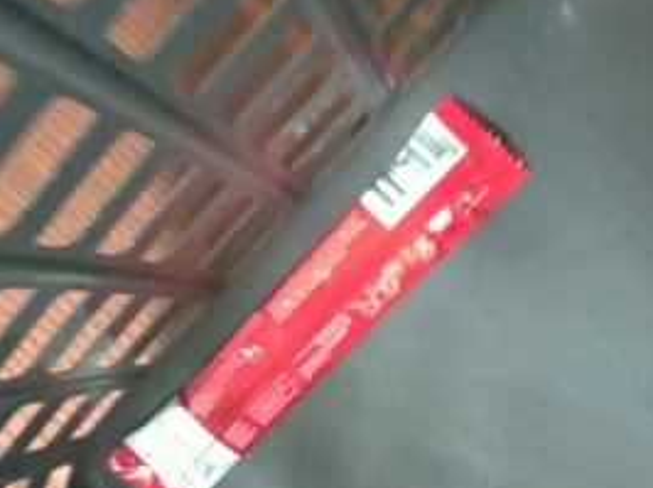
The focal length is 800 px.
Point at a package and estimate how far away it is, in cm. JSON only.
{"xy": [455, 175], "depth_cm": 24.0}
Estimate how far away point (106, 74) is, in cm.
12.6
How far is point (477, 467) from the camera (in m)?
0.243
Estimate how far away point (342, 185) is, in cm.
24.5
